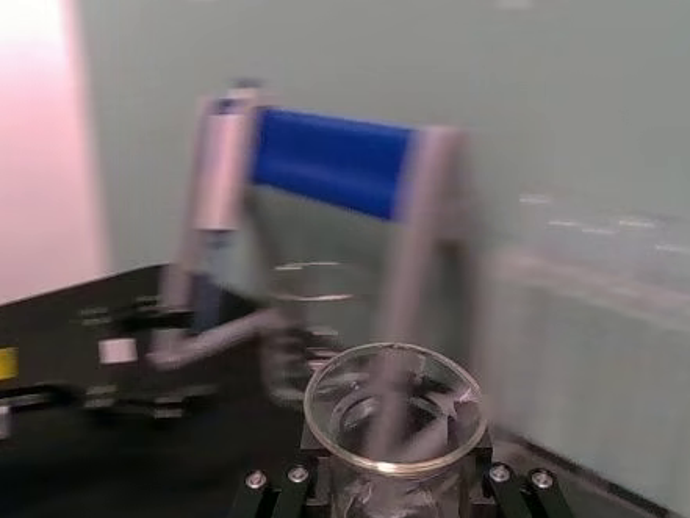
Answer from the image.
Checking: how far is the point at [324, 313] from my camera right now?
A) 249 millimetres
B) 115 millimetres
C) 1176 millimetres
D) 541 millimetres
D) 541 millimetres
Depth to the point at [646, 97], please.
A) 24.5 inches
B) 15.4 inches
B) 15.4 inches
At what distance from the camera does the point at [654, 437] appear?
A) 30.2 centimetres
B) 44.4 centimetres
B) 44.4 centimetres
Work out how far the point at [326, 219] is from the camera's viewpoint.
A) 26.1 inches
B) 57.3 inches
A) 26.1 inches
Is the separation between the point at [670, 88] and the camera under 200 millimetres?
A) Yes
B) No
B) No
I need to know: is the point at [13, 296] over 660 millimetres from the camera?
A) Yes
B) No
A) Yes
